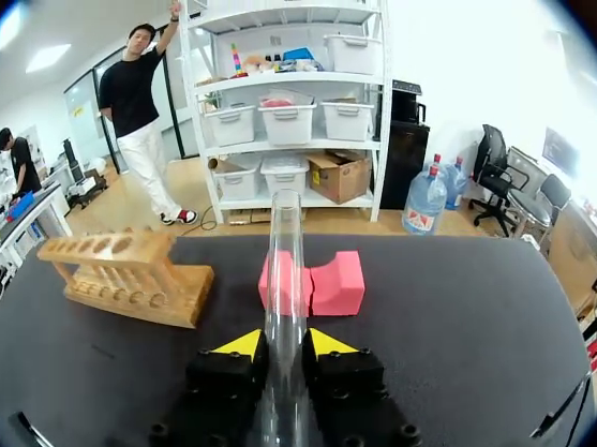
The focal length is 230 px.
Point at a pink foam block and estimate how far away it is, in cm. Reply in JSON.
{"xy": [338, 281], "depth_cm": 17.3}
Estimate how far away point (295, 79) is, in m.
0.977
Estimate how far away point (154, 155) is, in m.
1.347
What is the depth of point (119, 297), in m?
0.192
